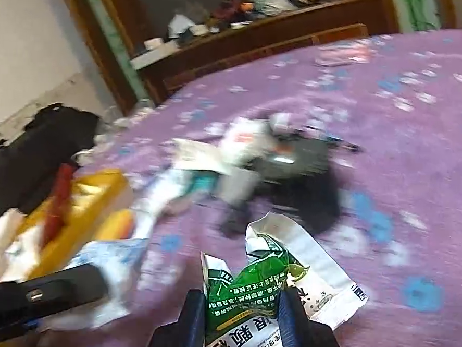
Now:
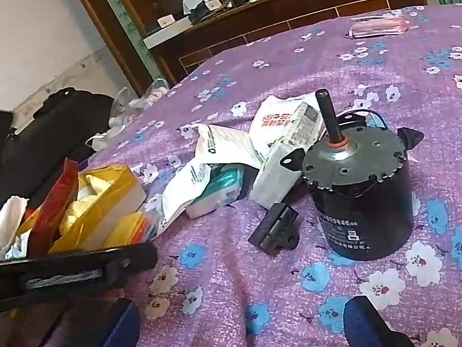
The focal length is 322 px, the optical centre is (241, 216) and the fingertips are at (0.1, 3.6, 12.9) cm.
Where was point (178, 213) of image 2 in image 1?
[160, 209]
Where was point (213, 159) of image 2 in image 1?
[191, 166]
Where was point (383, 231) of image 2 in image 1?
[313, 216]
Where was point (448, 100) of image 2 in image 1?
[388, 118]
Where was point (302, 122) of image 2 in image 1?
[263, 138]
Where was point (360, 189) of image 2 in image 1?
[291, 184]
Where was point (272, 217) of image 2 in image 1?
[234, 210]
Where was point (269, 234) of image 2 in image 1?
[230, 222]
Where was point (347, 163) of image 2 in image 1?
[288, 164]
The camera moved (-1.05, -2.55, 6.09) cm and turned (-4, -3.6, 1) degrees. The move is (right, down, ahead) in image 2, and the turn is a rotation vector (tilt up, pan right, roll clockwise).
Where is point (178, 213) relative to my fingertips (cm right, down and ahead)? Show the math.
Match in image 1: (160, 209)
Lens distortion: small
Corrected for the turn = (160, 209) rotated by (4, 3.6, -1) degrees = (181, 188)
Shift in y = 188 - 213 = -25 px
Pixels from centre = 188 - 216 = -28 px
Depth = (focal length * move down - pixels from centre * move ahead) / shift = (322 * (-2.55) - (-28) * 6.09) / (-25) = (-821.1 - (-170.52)) / (-25) = -650.58 / (-25) = 26.0 cm
Right of the camera = (x - centre x) * depth / focal length = (178 - 241) * 26.0 / 322 = -5.1 cm
Down from the camera = (y - centre y) * depth / focal length = (213 - 216) * 26.0 / 322 = -0.2 cm
Offset = (right, down, depth) - fingertips = (-5.1, -0.2, 26.0) - (0.1, 3.6, 12.9) = (-5.2, -3.8, 13.1) cm
Between the fingers? no
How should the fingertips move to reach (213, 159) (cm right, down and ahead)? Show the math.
Match in image 1: (191, 166)
Lens distortion: small
Corrected for the turn = (191, 166) rotated by (4, 3.6, -1) degrees = (210, 144)
Shift in y = 144 - 159 = -15 px
Pixels from centre = 144 - 216 = -72 px
Depth = (focal length * move down - pixels from centre * move ahead) / shift = (322 * (-2.55) - (-72) * 6.09) / (-15) = (-821.1 - (-438.48)) / (-15) = -382.62 / (-15) = 25.5 cm
Right of the camera = (x - centre x) * depth / focal length = (213 - 241) * 25.5 / 322 = -2.2 cm
Down from the camera = (y - centre y) * depth / focal length = (159 - 216) * 25.5 / 322 = -4.5 cm
Offset = (right, down, depth) - fingertips = (-2.2, -4.5, 25.5) - (0.1, 3.6, 12.9) = (-2.3, -8.1, 12.6) cm
Between the fingers? no
